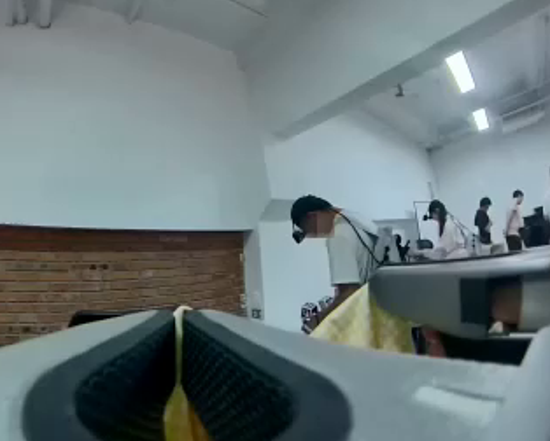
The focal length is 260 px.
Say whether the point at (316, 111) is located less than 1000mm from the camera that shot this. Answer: No
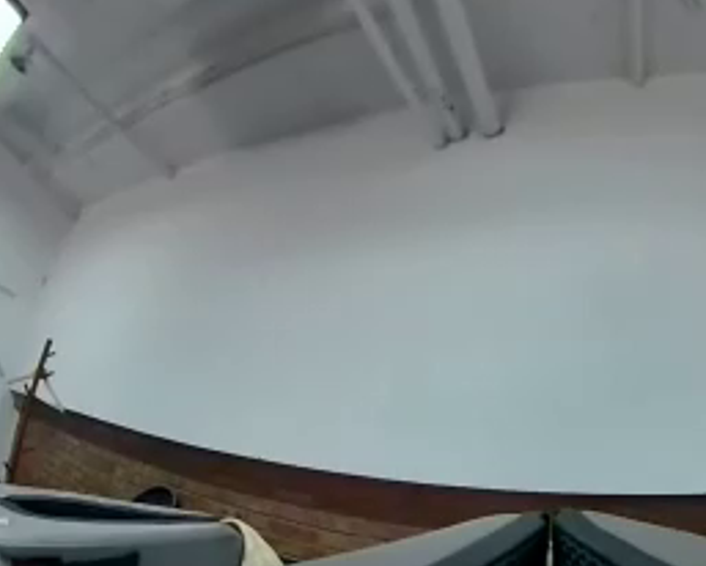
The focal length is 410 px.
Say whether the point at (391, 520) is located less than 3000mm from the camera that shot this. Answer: Yes
